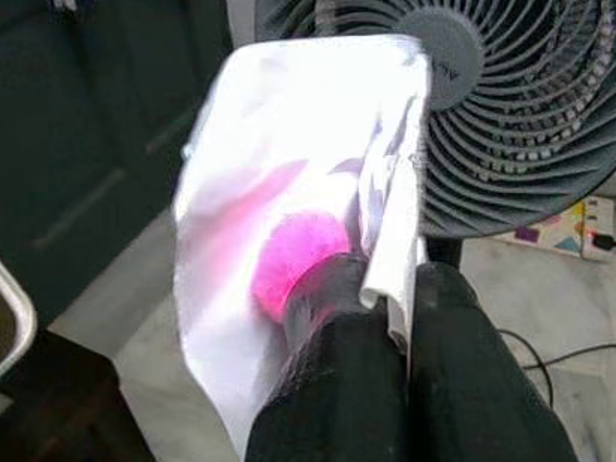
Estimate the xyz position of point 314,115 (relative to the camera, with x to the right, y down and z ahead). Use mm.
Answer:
(1, -22, 121)

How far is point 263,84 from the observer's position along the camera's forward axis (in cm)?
12.0

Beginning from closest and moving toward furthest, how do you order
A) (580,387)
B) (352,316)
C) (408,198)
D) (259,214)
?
(352,316)
(408,198)
(259,214)
(580,387)

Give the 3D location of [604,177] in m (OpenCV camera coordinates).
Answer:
(0.180, -0.032, 0.364)

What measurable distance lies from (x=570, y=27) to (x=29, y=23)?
0.862 metres

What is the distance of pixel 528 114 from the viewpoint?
1.233ft

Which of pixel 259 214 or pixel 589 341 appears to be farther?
pixel 589 341

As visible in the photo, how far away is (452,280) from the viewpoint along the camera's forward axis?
0.291 feet

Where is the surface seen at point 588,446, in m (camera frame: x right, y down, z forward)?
(0.411, 0.316, 0.862)

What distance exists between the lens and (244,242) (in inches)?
4.64

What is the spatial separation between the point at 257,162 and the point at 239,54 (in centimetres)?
2.1

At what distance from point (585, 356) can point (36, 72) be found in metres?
0.993

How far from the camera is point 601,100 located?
1.153 feet

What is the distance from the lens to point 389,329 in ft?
0.230

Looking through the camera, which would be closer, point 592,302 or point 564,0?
point 564,0

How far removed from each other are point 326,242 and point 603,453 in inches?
35.91

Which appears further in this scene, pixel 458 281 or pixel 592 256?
pixel 592 256

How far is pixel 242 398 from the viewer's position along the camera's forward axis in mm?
111

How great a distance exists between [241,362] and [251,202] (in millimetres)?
31

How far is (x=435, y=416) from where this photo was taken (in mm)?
60

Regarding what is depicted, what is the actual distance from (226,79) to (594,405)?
96.0 cm

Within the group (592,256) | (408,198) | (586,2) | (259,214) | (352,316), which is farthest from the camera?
(592,256)

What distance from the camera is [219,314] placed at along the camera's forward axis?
11.5 centimetres
